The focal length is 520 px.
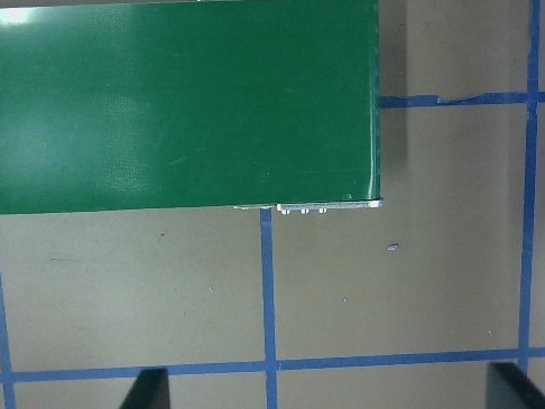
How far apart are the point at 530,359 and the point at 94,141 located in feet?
1.426

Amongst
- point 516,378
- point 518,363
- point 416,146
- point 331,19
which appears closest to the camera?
point 516,378

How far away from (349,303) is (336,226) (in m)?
0.073

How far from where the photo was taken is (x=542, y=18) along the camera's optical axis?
43.0 centimetres

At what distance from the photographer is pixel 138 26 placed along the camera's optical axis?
36.5 centimetres

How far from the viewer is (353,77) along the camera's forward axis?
37.3 cm

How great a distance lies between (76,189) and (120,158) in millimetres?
40

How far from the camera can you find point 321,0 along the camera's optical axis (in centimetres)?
36.0

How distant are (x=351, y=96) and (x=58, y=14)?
0.216 metres

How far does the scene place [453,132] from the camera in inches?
17.66

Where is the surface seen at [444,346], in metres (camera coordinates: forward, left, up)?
(0.487, -0.161, -0.133)

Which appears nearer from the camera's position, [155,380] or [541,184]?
[155,380]

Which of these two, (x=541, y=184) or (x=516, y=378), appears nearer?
(x=516, y=378)

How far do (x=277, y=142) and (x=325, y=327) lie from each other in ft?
0.639

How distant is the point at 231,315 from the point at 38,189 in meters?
0.199

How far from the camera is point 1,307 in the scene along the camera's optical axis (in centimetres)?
47.9

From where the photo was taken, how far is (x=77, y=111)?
0.377 meters

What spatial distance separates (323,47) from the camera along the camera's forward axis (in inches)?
14.48

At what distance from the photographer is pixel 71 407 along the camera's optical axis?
1.634 feet

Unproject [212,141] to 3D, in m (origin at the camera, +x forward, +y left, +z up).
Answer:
(0.380, 0.044, 0.046)

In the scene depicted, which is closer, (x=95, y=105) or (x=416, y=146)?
(x=95, y=105)

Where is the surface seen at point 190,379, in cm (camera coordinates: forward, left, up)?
(49.3, 7.6, -16.3)

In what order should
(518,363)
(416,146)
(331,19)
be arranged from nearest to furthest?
(331,19), (416,146), (518,363)
